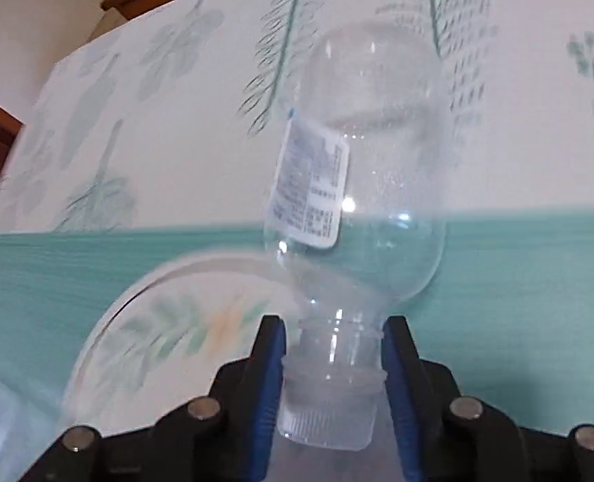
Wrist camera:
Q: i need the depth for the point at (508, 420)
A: The camera is 0.068 m from the point at (508, 420).
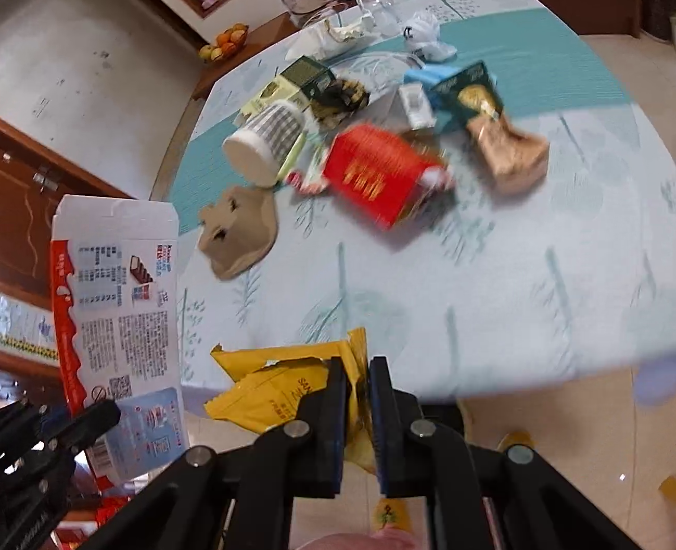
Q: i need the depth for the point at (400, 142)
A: The camera is 0.223 m from the point at (400, 142).
